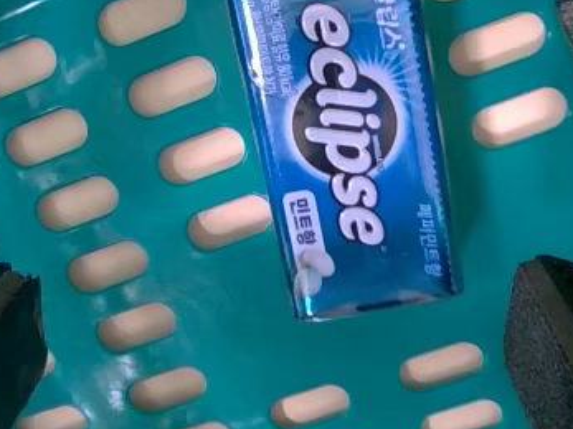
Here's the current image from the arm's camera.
Question: Given 9.4 centimetres, is pixel (185, 56) nearer the camera than that? True or false?
Answer: False

Question: At what distance from the camera does pixel (451, 393) appear, in centimeters? Use a full sentence.
Answer: The depth of pixel (451, 393) is 17.2 centimetres.

Question: I'd like to know the distance between pixel (101, 241) and the blue box located at (345, 126). (Unit: centimeters) Use a full sentence.
Answer: The vector from pixel (101, 241) to the blue box located at (345, 126) has a length of 7.6 centimetres.

Question: Tell me the distance from the camera to the blue box located at (345, 126). (Unit: centimeters) Use a full sentence.
Answer: The estimated depth of the blue box located at (345, 126) from the camera is 13.4 centimetres.

Question: Of pixel (544, 86) and pixel (210, 390), which is a longer way from the camera? Use a full sentence.
Answer: Between pixel (544, 86) and pixel (210, 390), the one lying at greater depth is pixel (210, 390).

Question: Let me know the depth of pixel (185, 367). (Unit: centimeters) Use a full sentence.
Answer: Seen from the camera, pixel (185, 367) lies at a depth of 17.8 centimetres.

